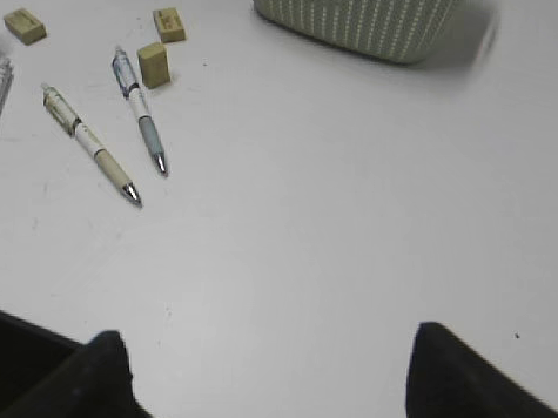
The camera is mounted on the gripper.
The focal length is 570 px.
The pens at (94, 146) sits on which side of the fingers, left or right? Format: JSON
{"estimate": "left"}

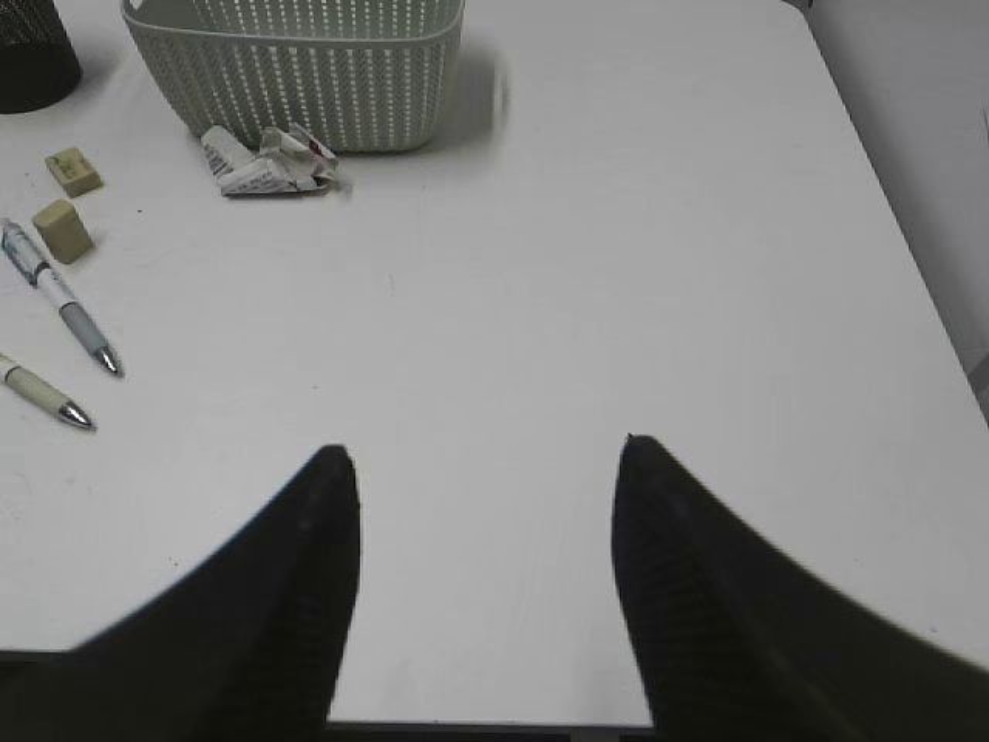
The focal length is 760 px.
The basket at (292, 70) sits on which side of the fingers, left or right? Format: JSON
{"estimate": "left"}

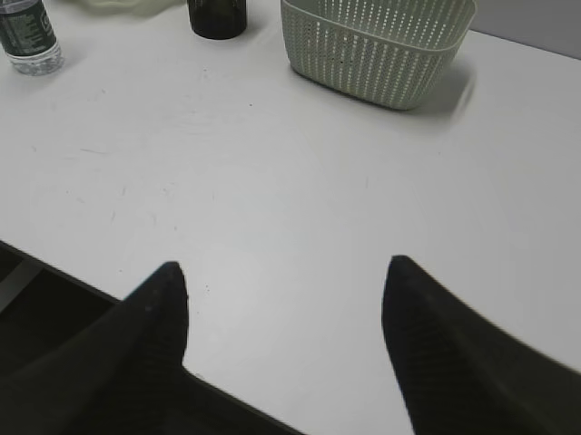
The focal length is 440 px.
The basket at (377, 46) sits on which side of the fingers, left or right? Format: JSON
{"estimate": "right"}

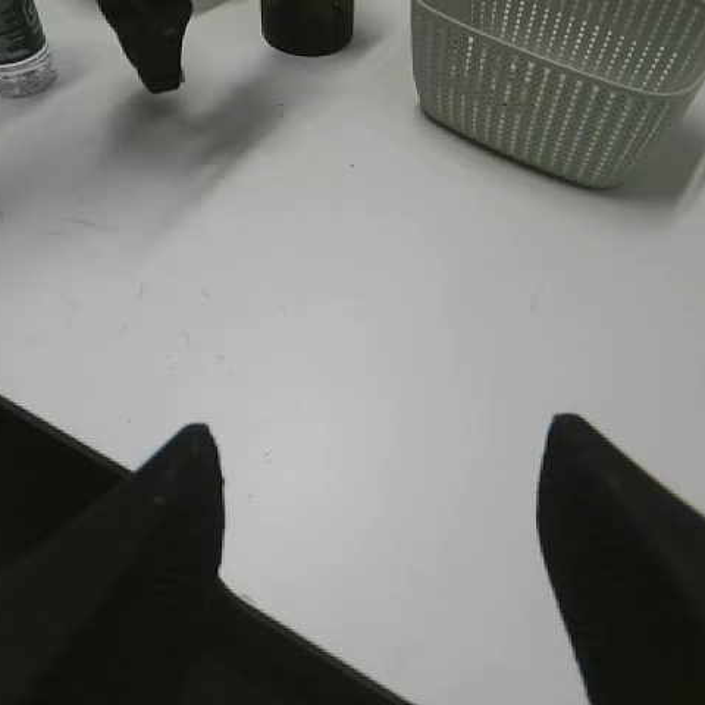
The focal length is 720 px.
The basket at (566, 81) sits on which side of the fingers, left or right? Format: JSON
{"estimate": "right"}

